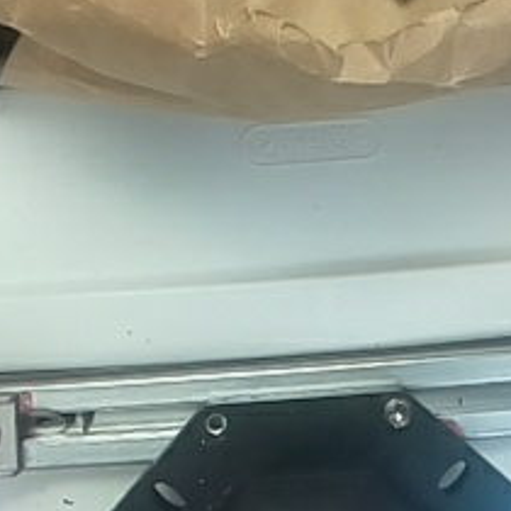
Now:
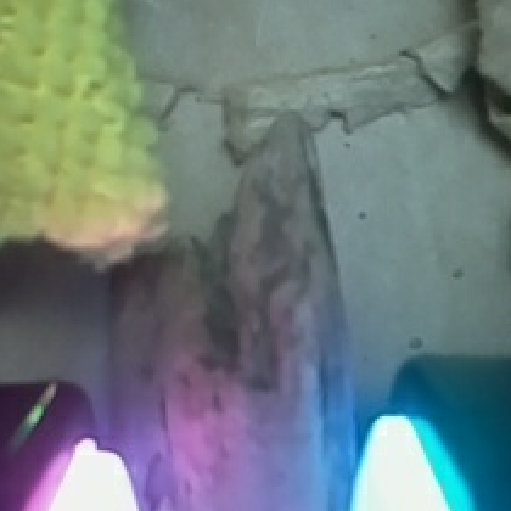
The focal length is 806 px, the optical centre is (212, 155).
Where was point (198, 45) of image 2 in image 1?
out of view
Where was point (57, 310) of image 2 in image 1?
out of view
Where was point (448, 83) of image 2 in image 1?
out of view
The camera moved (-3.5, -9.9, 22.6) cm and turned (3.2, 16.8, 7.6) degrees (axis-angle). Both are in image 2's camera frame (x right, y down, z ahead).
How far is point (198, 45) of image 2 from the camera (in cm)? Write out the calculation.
Match in image 1: out of view, so can't triangulate
Depth ~ 7.4 cm
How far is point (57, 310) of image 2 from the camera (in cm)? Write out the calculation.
Match in image 1: out of view, so can't triangulate
Depth ~ 7.0 cm
